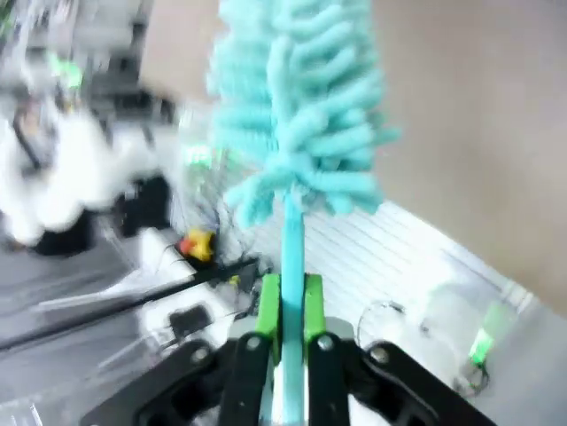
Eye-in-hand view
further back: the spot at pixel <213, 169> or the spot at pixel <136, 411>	the spot at pixel <213, 169>
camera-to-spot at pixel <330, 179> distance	11.8cm
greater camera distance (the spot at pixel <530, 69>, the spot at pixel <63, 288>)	the spot at pixel <63, 288>
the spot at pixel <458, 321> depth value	48.4cm
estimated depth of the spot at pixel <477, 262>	50.2cm
